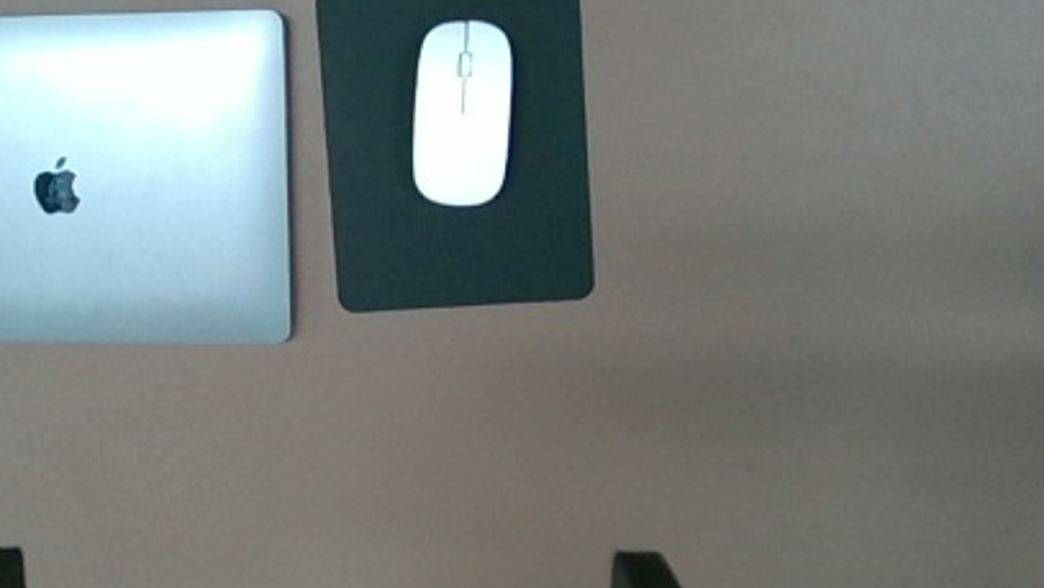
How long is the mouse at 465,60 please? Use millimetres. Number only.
114
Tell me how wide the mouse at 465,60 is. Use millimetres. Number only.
58
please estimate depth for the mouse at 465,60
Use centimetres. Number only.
61
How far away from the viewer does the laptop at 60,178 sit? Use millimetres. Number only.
644
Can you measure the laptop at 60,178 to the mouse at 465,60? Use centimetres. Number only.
27
